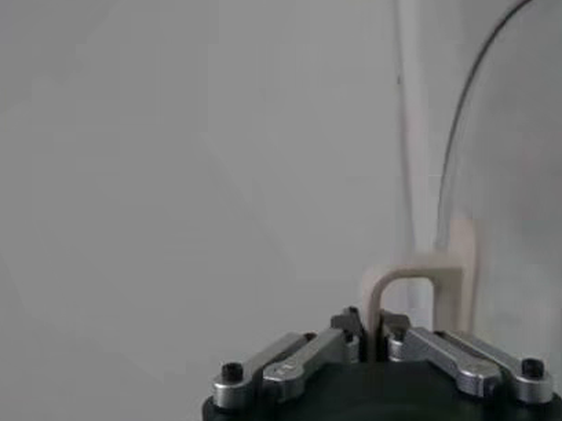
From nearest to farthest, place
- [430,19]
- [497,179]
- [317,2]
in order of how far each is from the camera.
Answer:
[497,179] < [430,19] < [317,2]

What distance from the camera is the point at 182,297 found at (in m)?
0.574

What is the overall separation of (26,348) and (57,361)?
0.038 metres

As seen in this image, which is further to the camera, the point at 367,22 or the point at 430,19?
the point at 367,22

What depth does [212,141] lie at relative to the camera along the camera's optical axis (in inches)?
21.31

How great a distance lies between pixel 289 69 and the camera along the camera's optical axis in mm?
524

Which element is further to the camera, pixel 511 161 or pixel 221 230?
pixel 221 230

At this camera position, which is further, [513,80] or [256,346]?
[256,346]

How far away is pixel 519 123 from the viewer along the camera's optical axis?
0.240 metres

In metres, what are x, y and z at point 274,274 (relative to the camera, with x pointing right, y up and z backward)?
(-0.006, -0.079, -0.564)

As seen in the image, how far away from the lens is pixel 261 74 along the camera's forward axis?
52.6 cm

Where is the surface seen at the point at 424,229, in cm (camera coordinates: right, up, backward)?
(15.8, -2.0, -48.1)

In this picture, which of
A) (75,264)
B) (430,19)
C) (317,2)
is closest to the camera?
(430,19)

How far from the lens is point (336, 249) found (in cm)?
55.5

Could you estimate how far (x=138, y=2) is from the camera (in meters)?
0.520

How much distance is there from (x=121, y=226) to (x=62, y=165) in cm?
9.4

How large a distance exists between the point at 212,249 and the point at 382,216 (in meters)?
0.209

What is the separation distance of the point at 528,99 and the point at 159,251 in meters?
0.450

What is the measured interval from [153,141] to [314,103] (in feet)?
0.624

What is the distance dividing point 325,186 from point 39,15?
36.3cm

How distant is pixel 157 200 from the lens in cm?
55.6

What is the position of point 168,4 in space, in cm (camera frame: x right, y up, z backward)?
(-12.1, 22.6, -51.9)

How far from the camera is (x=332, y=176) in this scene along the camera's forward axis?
541 mm
